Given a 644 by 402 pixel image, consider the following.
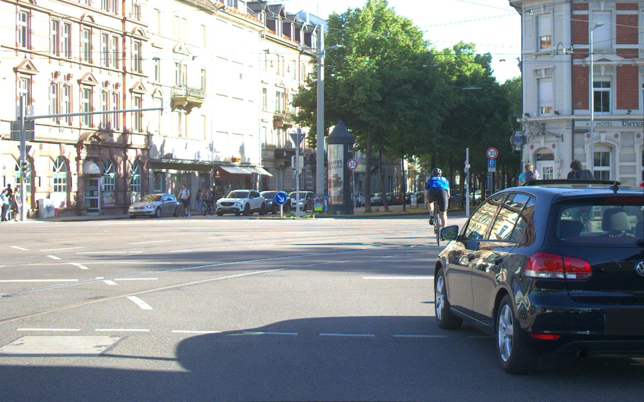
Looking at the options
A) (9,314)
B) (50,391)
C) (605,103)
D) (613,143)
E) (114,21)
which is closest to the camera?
(50,391)

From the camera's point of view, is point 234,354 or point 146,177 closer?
point 234,354

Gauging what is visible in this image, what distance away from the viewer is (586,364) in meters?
8.00

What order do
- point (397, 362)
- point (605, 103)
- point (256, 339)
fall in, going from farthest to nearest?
1. point (605, 103)
2. point (256, 339)
3. point (397, 362)

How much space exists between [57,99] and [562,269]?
191 ft

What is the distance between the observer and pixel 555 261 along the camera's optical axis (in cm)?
818

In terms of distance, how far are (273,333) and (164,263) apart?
8.48 meters

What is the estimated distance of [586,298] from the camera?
8027mm

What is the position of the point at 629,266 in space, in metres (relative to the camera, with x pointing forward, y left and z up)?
(8.03, -2.17, -0.48)

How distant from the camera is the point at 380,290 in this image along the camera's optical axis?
600 inches

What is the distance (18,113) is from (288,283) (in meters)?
47.1

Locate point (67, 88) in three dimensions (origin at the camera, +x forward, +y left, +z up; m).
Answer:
(65.74, 14.42, 6.17)

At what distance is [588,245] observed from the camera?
27.9ft

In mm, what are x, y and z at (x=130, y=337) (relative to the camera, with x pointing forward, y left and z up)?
(10479, 1726, -1274)

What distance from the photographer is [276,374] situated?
8738mm

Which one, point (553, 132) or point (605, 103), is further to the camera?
point (605, 103)

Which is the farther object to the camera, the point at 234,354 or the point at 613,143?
the point at 613,143

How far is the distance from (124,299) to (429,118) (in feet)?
186

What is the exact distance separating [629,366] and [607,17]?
5200 cm

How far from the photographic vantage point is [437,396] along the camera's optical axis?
313 inches

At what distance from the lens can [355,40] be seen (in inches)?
2740

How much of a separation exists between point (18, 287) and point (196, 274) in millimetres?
3031

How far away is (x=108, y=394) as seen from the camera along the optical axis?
26.0 feet
